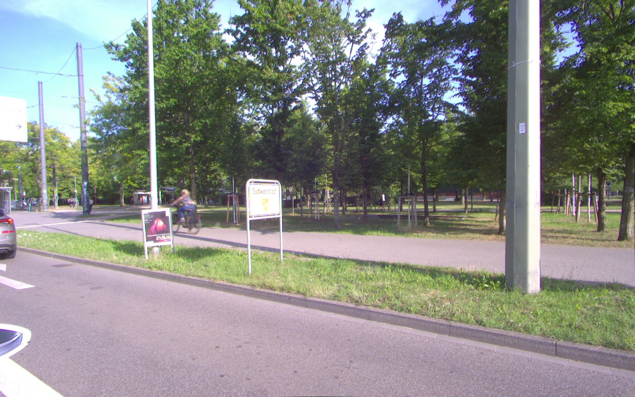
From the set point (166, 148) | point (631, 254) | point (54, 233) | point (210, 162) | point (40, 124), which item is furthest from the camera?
point (40, 124)

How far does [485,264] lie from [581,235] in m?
6.36

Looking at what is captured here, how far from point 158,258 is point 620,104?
36.6 ft

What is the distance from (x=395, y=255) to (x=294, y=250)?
2.47 meters

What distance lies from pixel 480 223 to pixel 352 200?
107 feet

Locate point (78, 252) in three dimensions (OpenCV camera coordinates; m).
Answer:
(-6.84, 1.31, 9.29)

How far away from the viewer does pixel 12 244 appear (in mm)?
8911

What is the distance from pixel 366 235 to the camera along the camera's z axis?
1058 centimetres

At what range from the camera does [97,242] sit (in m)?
10.5

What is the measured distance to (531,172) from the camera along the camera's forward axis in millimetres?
4563

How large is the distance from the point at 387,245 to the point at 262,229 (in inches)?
245

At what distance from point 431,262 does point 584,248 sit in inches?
161

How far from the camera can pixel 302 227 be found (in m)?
13.8

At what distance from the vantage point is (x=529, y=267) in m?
4.56

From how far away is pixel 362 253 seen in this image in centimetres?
775

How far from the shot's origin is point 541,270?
4.56 meters

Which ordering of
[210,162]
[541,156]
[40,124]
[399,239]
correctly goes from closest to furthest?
[541,156]
[399,239]
[210,162]
[40,124]

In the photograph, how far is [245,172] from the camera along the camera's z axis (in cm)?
1849

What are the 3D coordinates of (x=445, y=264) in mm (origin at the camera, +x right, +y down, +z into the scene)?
(2530, 1148, 6438)

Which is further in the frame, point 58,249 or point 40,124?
point 40,124

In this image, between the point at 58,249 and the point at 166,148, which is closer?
the point at 58,249

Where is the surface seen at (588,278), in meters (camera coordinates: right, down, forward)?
(4.37, 1.15, 5.24)

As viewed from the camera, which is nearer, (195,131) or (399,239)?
(399,239)
